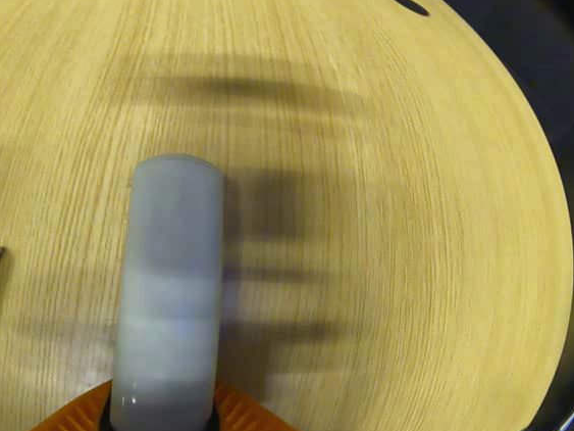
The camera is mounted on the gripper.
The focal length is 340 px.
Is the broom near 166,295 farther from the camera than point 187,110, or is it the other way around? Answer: point 187,110
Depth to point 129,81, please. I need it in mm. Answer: 169 millimeters
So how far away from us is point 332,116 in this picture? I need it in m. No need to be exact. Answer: 0.20 meters
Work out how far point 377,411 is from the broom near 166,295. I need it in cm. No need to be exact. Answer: 15 centimeters
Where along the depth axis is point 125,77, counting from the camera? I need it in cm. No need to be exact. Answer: 17 centimeters
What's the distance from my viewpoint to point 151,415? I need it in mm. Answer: 81 millimeters
